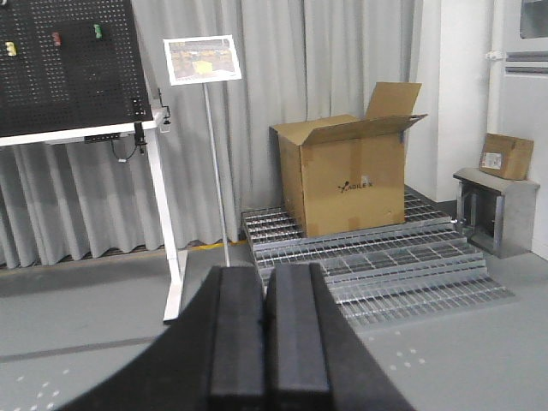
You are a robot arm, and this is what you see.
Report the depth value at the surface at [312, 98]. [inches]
96.4 in, roughly.
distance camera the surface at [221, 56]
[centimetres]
The camera is 176.8 cm from the surface at [221, 56].
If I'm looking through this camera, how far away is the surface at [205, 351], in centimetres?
8.0 cm, roughly.
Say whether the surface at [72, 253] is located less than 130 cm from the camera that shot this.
no
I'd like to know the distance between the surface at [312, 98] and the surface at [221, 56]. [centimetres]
About 82.3 cm, straight-line.
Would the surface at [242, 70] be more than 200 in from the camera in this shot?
no
